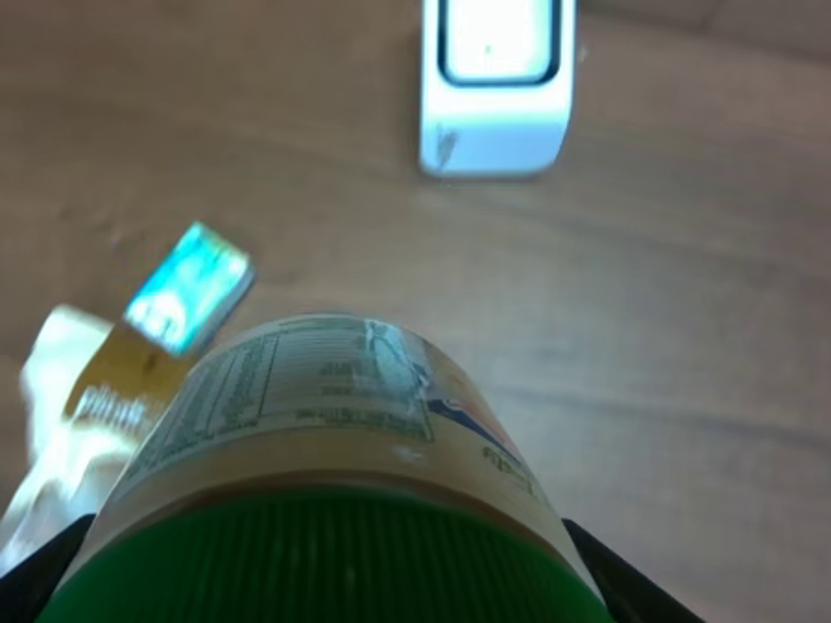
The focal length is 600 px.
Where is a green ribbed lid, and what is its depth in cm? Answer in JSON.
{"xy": [300, 575], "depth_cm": 5.6}
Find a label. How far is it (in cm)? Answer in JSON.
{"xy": [329, 400], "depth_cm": 8.1}
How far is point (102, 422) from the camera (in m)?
0.362
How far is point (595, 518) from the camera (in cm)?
35.9
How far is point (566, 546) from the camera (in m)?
0.071
